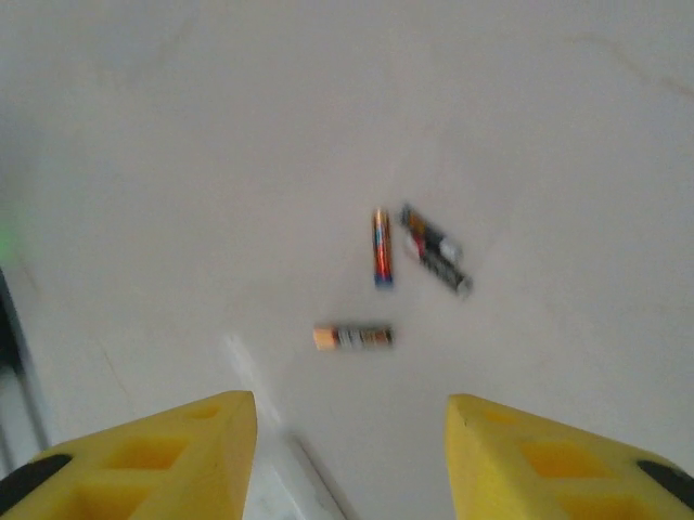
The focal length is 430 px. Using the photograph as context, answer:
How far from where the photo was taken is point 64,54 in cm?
35.4

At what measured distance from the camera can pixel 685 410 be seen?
191mm

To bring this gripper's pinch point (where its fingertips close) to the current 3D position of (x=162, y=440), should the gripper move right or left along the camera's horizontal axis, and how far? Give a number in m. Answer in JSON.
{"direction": "left", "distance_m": 0.032}

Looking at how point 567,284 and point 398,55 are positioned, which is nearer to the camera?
point 567,284

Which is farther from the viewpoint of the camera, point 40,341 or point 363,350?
point 40,341

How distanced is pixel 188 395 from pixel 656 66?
323 millimetres

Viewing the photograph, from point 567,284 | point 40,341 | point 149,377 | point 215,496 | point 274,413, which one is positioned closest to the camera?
point 215,496

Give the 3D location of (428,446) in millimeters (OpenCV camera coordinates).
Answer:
(43, 95, 215)

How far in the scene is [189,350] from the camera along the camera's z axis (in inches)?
10.32

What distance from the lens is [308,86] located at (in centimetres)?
28.2

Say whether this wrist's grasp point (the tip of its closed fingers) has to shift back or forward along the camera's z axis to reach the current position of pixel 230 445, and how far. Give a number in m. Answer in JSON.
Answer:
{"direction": "back", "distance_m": 0.018}

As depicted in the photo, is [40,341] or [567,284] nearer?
[567,284]

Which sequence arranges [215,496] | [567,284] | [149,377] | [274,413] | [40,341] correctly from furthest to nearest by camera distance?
[40,341] → [149,377] → [274,413] → [567,284] → [215,496]

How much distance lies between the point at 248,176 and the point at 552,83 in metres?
0.190

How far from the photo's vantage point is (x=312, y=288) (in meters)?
0.250

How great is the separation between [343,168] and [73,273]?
0.676ft

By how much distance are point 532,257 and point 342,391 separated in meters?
0.124

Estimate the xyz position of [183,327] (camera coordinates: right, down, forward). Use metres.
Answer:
(-0.101, 0.042, 0.266)

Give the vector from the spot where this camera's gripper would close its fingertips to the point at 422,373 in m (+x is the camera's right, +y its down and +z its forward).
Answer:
(0.039, 0.026, 0.130)

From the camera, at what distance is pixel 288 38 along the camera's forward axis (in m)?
0.296

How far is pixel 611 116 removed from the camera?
22.8cm

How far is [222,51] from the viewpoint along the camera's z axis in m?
0.309

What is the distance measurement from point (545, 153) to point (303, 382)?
0.185 metres

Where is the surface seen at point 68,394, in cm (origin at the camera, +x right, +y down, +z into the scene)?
(-18.2, 8.9, 27.8)

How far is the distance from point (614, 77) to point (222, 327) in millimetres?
265

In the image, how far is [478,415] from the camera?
7.8cm

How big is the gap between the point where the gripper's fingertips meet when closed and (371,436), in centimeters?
14.3
